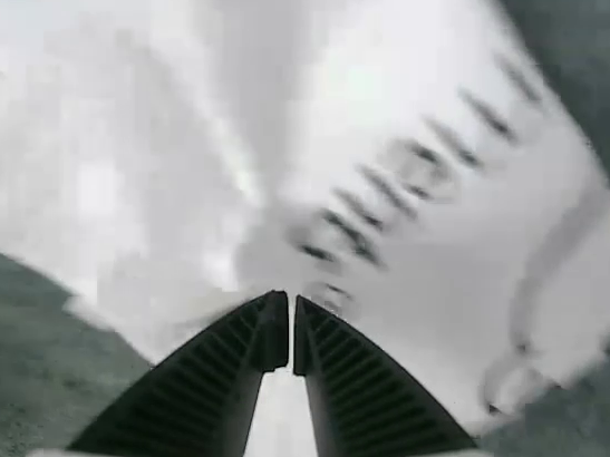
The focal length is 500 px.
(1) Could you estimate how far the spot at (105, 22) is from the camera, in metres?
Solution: Depth: 0.127 m.
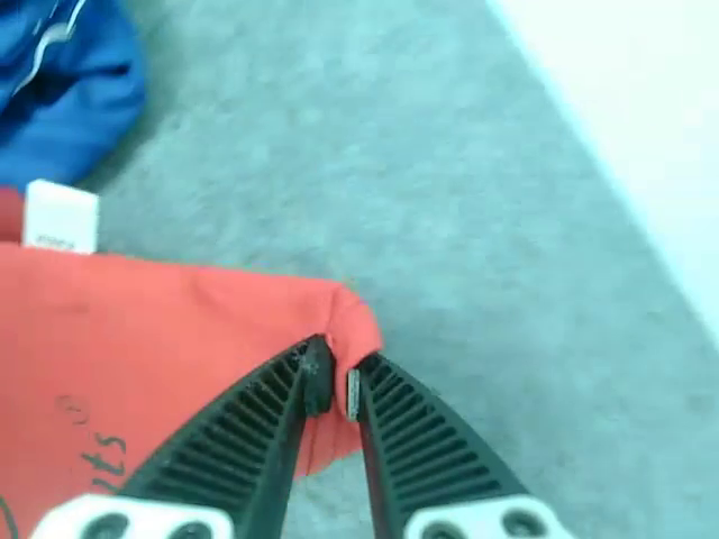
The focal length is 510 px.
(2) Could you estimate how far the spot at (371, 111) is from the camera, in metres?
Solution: Depth: 0.316 m.
